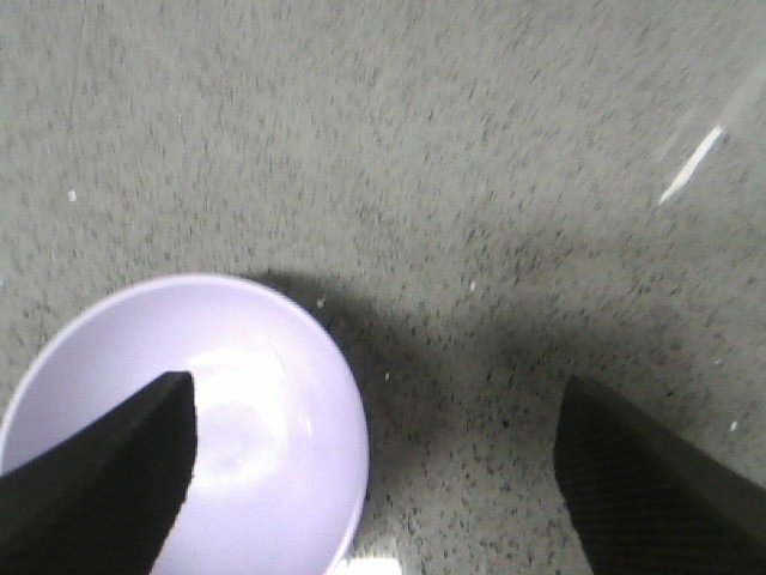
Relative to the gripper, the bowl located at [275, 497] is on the left.
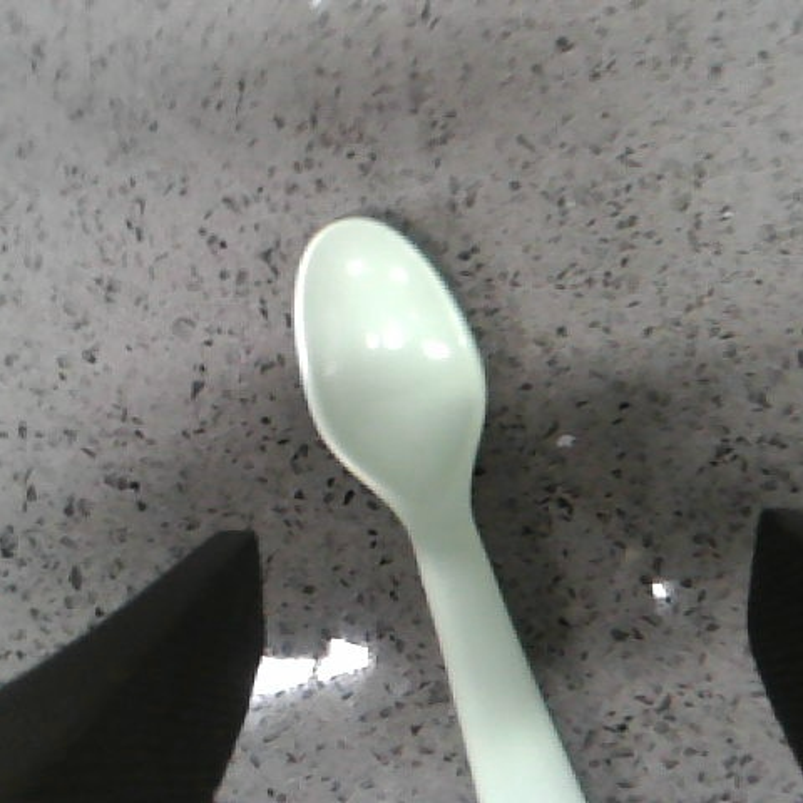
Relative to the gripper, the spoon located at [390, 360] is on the left.
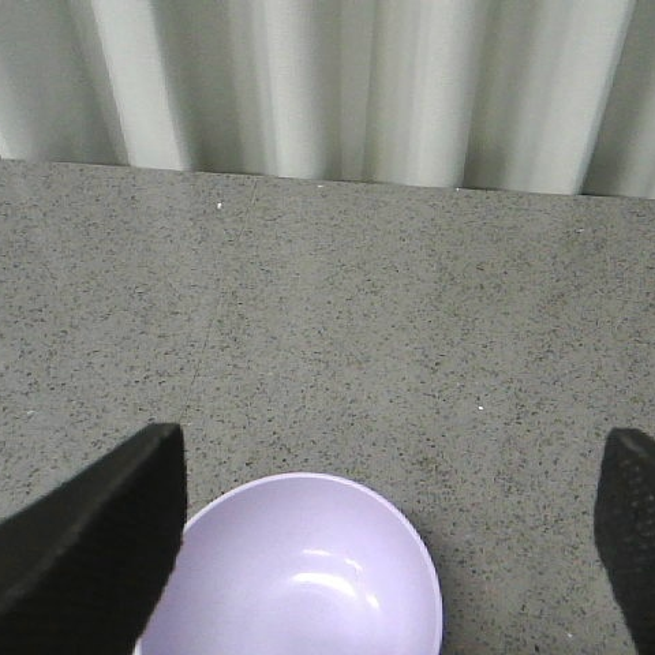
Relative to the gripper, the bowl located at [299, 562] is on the left.
